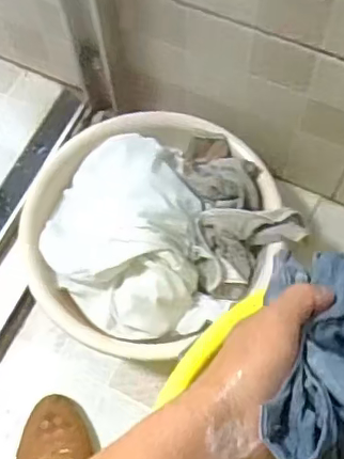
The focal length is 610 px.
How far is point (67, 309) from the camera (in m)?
0.707
